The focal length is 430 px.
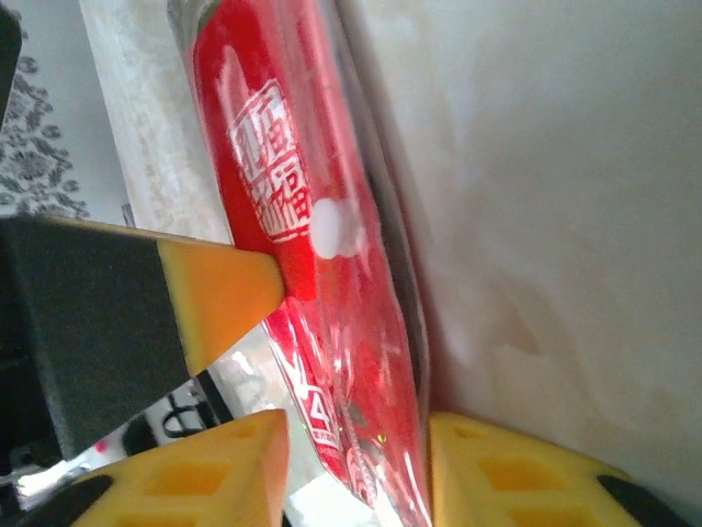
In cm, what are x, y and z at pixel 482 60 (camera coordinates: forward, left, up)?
(6.0, -1.8, 2.9)

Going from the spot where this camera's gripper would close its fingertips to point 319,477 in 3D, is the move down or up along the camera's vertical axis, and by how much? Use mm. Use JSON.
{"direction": "down", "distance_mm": 57}

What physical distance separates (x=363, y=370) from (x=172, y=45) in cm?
14.6

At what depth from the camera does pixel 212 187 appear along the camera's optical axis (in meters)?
0.182

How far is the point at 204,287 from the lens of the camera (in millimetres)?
103

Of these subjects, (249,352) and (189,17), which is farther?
(249,352)

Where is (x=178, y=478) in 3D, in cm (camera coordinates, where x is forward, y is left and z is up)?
(7.1, 2.9, -3.5)

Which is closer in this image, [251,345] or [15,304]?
[15,304]

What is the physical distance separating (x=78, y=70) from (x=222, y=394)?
0.305 metres

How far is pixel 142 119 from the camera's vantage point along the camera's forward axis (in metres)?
0.255

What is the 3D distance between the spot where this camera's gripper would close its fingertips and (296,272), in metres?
0.047

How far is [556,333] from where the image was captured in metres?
0.065

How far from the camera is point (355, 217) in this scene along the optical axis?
3.48 inches

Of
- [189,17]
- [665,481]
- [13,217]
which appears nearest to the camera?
[665,481]

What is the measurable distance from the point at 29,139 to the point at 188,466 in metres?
0.432

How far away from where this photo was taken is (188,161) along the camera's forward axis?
0.663ft

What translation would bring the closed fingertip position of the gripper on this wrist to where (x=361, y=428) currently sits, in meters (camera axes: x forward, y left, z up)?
(0.019, -0.002, -0.006)

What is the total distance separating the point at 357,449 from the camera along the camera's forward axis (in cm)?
11.7

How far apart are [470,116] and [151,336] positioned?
0.080 metres

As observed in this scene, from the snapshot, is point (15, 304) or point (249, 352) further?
point (249, 352)

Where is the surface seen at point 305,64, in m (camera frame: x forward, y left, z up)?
(0.090, 0.010, 0.043)

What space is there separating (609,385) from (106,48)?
0.328 meters

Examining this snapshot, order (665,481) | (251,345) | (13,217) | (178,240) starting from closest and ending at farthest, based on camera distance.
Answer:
(665,481) < (13,217) < (178,240) < (251,345)

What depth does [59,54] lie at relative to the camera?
1.169ft

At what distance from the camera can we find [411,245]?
0.087 metres

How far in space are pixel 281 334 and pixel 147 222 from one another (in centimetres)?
27.8

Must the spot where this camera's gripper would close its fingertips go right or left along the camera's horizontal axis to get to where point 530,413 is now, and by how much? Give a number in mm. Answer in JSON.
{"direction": "right", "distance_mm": 31}
